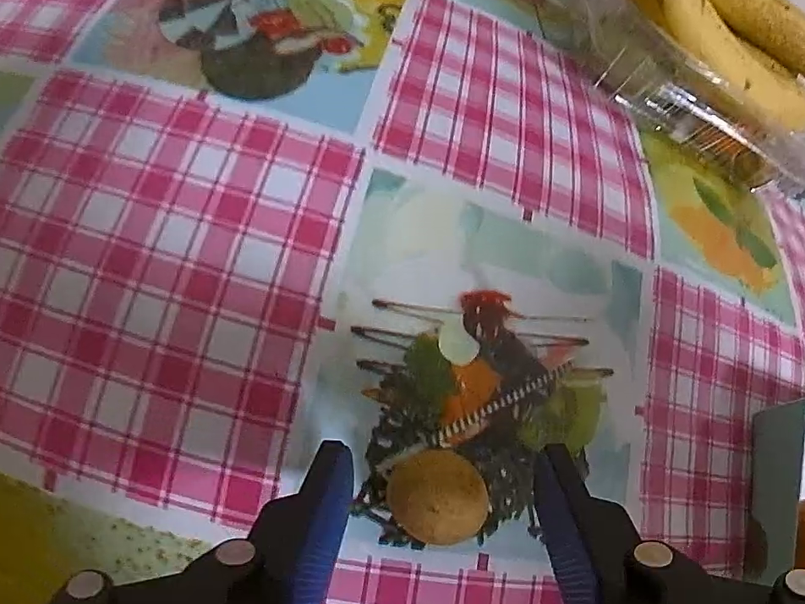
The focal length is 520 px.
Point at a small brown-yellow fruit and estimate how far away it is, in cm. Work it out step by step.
Location: (436, 491)
Edge pixels: (395, 519), (480, 476)
Apparent size = √((480 - 395)² + (519 - 476)²) = 95 px
True size ≈ 2.4 cm
Distance = focal length · true size / apparent size = 520 · 2.4 / 95 = 13.1 cm
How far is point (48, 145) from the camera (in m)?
0.13
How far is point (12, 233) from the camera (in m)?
0.12
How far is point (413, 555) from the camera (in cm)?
13.4
